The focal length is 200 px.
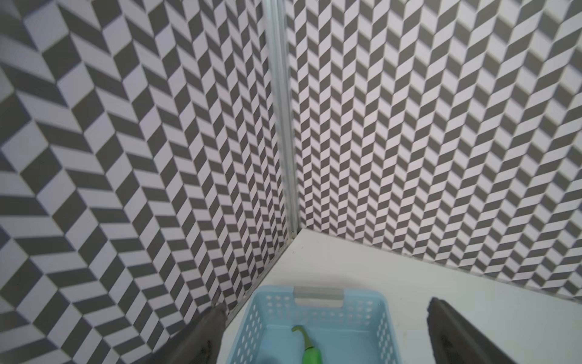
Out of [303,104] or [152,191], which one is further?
[303,104]

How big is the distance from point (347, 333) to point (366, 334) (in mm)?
32

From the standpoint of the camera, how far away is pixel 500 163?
0.358 metres

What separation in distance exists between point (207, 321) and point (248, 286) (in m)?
0.469

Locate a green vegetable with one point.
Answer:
(310, 353)

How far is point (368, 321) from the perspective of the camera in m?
0.348

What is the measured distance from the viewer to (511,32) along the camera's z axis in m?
0.286

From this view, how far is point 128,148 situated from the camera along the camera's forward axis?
0.751 feet

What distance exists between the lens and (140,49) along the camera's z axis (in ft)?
0.734

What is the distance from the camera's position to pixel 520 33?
28.4cm

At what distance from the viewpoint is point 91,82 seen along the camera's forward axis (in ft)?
0.638

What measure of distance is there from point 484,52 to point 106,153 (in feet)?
1.692

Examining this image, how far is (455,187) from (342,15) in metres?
0.366

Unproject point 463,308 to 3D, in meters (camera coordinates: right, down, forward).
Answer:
(0.324, 0.222, 0.392)

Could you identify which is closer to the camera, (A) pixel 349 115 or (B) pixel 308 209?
(A) pixel 349 115

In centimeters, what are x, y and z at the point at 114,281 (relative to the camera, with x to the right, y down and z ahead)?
(-21.5, 10.6, 24.0)

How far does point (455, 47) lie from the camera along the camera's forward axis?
0.315m

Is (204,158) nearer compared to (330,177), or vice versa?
(204,158)

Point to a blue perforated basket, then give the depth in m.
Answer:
[274, 305], 0.357 m
